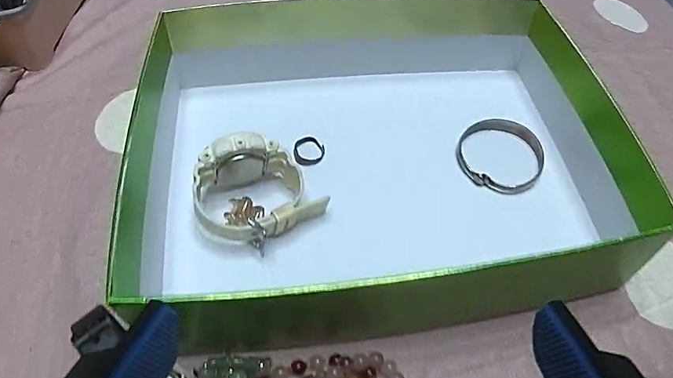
Assuming the axes x right, y down, z forward, what is the location of the cream watch in inches relative to the camera?

-2.7, 0.3, 11.6

